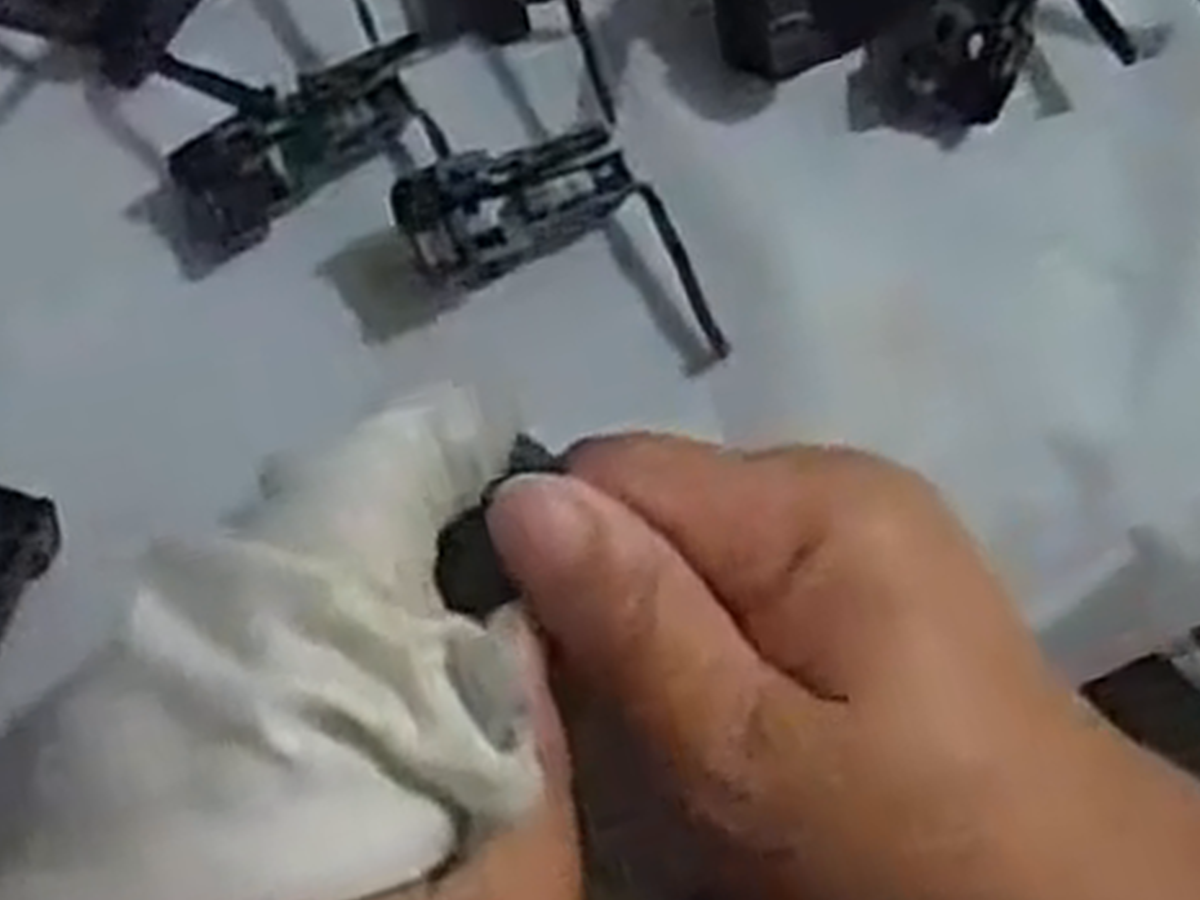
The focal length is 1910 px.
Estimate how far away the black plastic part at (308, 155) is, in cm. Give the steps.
Edges: (176, 206), (420, 48)
Actual size: about 5.7 cm
Size in the image = sqrt((420 - 176)^2 + (206 - 48)^2) = 291 px
Depth = focal length * actual size / size in the image = 1910 * 5.7 / 291 = 37.4 cm
